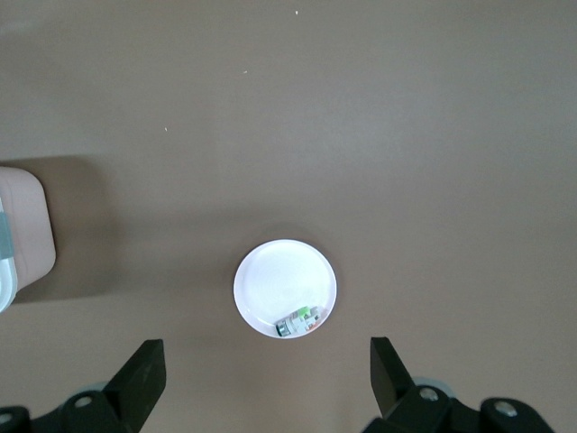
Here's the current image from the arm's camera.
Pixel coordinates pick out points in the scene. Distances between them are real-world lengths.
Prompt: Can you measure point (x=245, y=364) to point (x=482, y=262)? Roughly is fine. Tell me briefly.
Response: The distance from point (x=245, y=364) to point (x=482, y=262) is 19 in.

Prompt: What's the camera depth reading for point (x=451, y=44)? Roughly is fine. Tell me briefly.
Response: Measured from the camera, point (x=451, y=44) is 23 in away.

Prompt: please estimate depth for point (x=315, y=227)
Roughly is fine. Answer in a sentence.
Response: Relative to the camera, point (x=315, y=227) sits at a depth of 25 in.

